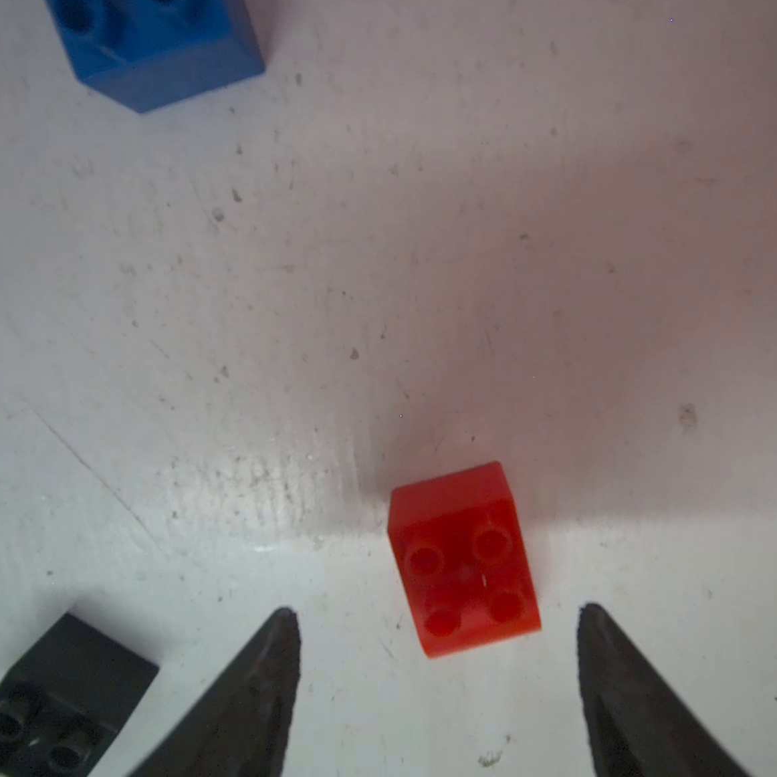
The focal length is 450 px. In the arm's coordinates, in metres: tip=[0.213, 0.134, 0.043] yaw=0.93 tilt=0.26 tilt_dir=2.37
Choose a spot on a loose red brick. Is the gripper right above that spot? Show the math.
Loose red brick: at (461, 558)
Spot straight below the gripper: (445, 584)
Error right in the picture ≈ 0.004 m
Error up in the picture ≈ 0.006 m
Picture right, in the arm's axes = (cos(yaw), sin(yaw)) = (cos(0.93), sin(0.93)) = (0.598, 0.802)
Picture up, in the arm's axes = (-sin(yaw), cos(yaw)) = (-0.802, 0.598)
Move = error right × picture right + error up × picture up = 0.004 × (0.598, 0.802) + 0.006 × (-0.802, 0.598) = (-0.002, 0.007) m
Target = tip + move = (0.213, 0.134) + (-0.002, 0.007) = (0.211, 0.141) m
Length of the move = √((-0.002)² + 0.007²) = 0.007 m
Lined up (within 0.02 m)? 0.007 < 0.02, so yes
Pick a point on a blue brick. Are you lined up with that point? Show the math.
Blue brick: at (154, 37)
Spot straight below the gripper: (445, 584)
Error right in the picture ≈ -0.057 m
Error up in the picture ≈ 0.111 m
Picture right, in the arm's axes = (cos(yaw), sin(yaw)) = (cos(0.93), sin(0.93)) = (0.598, 0.802)
Picture up, in the arm's axes = (-sin(yaw), cos(yaw)) = (-0.802, 0.598)
Move = error right × picture right + error up × picture up = -0.057 × (0.598, 0.802) + 0.111 × (-0.802, 0.598) = (-0.123, 0.021) m
Target = tip + move = (0.213, 0.134) + (-0.123, 0.021) = (0.090, 0.155) m
Length of the move = √((-0.123)² + 0.021²) = 0.125 m
Lined up (within 0.02 m)? 0.125 ≥ 0.02, so no
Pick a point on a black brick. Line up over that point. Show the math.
Black brick: at (57, 697)
Spot straight below the gripper: (445, 584)
Error right in the picture ≈ -0.101 m
Error up in the picture ≈ -0.033 m
Picture right, in the arm's axes = (cos(yaw), sin(yaw)) = (cos(0.93), sin(0.93)) = (0.598, 0.802)
Picture up, in the arm's axes = (-sin(yaw), cos(yaw)) = (-0.802, 0.598)
Move = error right × picture right + error up × picture up = -0.101 × (0.598, 0.802) + (-0.033) × (-0.802, 0.598) = (-0.034, -0.101) m
Target = tip + move = (0.213, 0.134) + (-0.034, -0.101) = (0.179, 0.033) m
Length of the move = √((-0.034)² + (-0.101)²) = 0.107 m
Lined up to begin with (within 0.02 m)? 0.107 ≥ 0.02, so no
